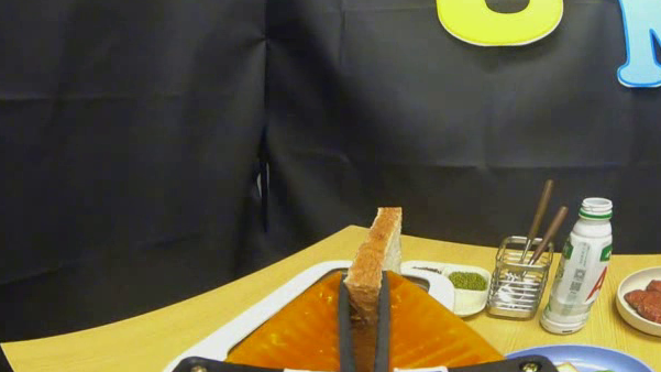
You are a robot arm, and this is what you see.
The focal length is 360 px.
- Let me know the depth of point 210,173. Roughly is fine. Use a full sentence.
- The depth of point 210,173 is 36 inches.
- i need the depth for point 455,134
Roughly is fine. Use a full sentence.
- Point 455,134 lies at roughly 29 inches from the camera.
- What's the range from the camera to point 107,77? Roughly is fine. Use a full sentence.
- Point 107,77 lies at roughly 25 inches from the camera.
- What depth does the camera see point 263,177 at? Roughly is fine. Use a full sentence.
- The distance from the camera to point 263,177 is 43 inches.
- I'd like the distance from the camera to point 575,135. Roughly is fine. Use a full sentence.
- The distance from the camera to point 575,135 is 23 inches.
- Give the depth of point 436,324 relative to the camera. Roughly is fine. Use a full sentence.
- In this image, the depth of point 436,324 is roughly 4 inches.
- Point 520,198 — depth? Roughly is fine. Use a full sentence.
- Point 520,198 appears at a camera distance of 27 inches.
